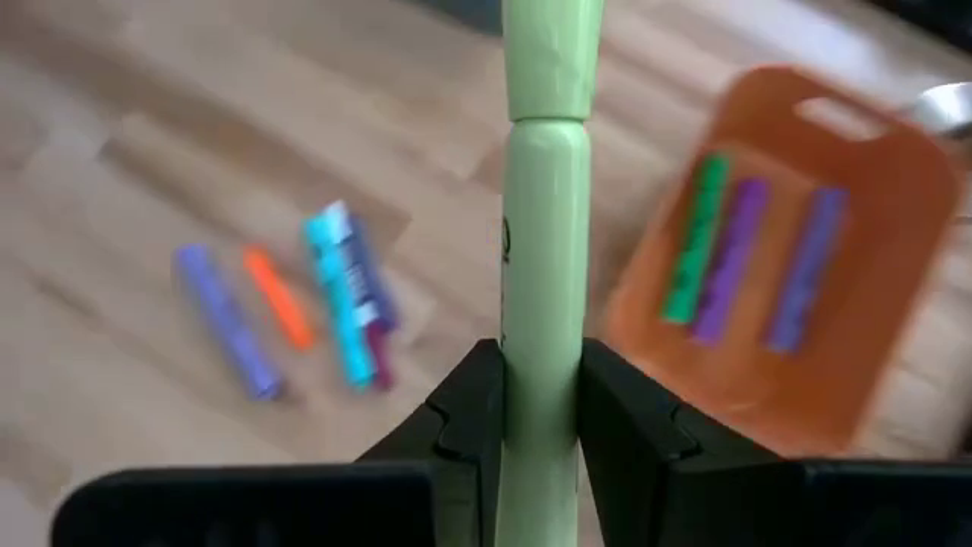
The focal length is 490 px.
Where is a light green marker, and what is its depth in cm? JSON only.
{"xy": [542, 228], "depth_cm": 8.7}
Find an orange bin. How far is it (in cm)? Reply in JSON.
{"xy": [840, 347], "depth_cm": 29.5}
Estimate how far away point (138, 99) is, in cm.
37.3
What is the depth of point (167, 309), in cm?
35.0
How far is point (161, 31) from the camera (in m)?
0.38
